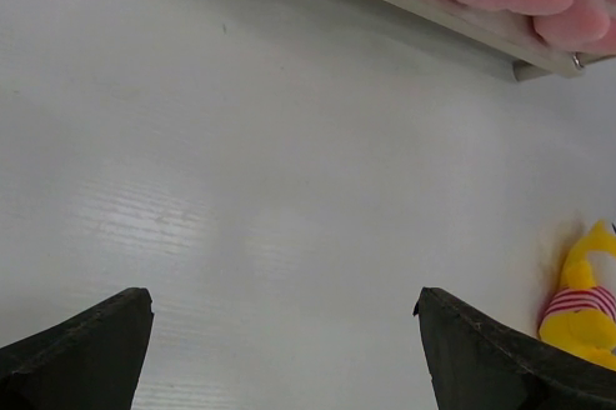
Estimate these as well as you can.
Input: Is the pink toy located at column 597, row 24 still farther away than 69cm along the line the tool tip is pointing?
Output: No.
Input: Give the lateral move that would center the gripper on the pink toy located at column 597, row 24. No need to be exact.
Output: Right by 9in.
